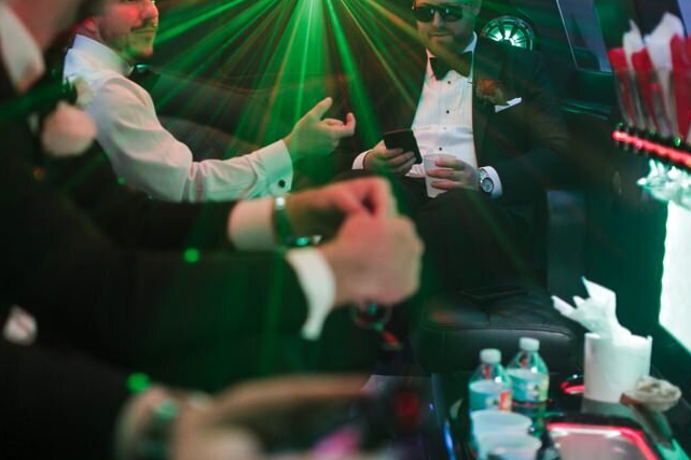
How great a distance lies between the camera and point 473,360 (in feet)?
10.6

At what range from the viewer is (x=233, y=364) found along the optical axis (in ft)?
4.76

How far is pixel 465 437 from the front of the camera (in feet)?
7.13

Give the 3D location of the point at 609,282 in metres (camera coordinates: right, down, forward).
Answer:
(1.05, 0.21, 3.80)

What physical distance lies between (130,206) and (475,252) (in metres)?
2.22

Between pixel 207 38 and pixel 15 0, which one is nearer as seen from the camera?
pixel 15 0

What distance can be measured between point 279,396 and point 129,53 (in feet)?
9.33

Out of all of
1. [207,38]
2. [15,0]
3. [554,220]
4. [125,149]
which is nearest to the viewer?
[15,0]

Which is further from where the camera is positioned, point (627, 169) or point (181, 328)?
point (627, 169)

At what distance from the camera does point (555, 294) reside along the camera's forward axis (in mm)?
3860

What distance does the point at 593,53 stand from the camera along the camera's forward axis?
16.2 feet

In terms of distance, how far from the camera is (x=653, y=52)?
2014 millimetres

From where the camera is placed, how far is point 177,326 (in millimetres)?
1444

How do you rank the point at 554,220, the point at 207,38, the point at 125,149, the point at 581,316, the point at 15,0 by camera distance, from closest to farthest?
the point at 15,0
the point at 581,316
the point at 125,149
the point at 554,220
the point at 207,38

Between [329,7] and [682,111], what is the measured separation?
478cm

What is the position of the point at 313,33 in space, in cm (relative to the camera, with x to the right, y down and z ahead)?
(-24, -141, 649)

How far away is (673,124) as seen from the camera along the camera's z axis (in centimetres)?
189

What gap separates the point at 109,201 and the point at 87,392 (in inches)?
31.5

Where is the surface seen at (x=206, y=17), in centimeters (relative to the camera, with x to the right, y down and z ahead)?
(-101, -154, 647)

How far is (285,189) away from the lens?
12.9ft

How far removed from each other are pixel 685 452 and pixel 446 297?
145 cm

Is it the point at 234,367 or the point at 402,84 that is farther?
the point at 402,84

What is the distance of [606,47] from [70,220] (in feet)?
11.0
